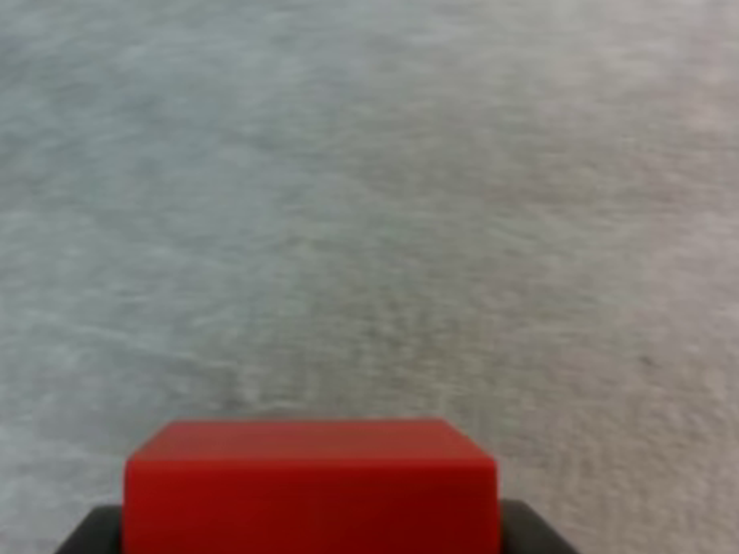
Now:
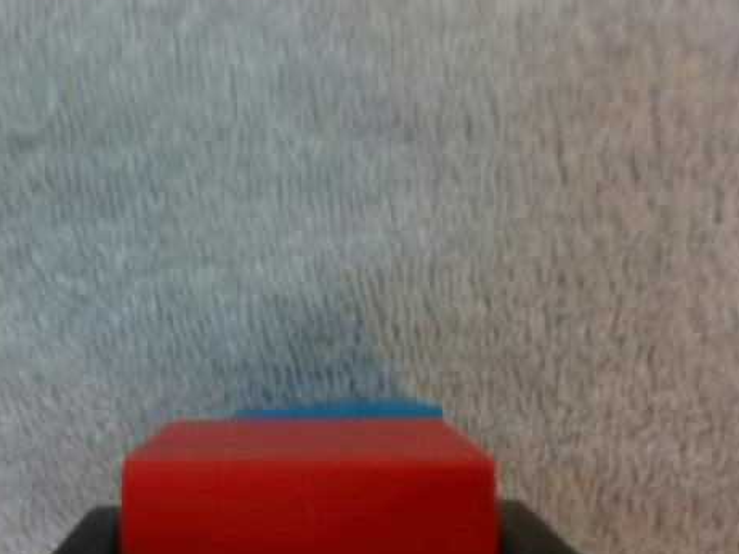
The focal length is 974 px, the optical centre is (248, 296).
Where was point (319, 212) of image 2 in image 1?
hidden
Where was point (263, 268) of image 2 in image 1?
hidden
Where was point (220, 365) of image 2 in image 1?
out of view
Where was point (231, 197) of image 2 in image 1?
hidden
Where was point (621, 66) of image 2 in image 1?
[698, 452]
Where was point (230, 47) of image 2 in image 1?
[436, 378]
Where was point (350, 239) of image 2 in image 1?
hidden
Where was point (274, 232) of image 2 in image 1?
hidden
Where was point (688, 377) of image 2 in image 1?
out of view
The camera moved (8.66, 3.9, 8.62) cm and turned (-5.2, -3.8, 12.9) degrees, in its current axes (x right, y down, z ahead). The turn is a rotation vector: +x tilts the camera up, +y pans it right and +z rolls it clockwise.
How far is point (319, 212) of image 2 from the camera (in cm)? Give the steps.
In image 1: hidden, so can't triangulate
Depth ~ 22.3 cm
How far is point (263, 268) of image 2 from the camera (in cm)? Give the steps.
In image 1: hidden, so can't triangulate
Depth ~ 22.1 cm
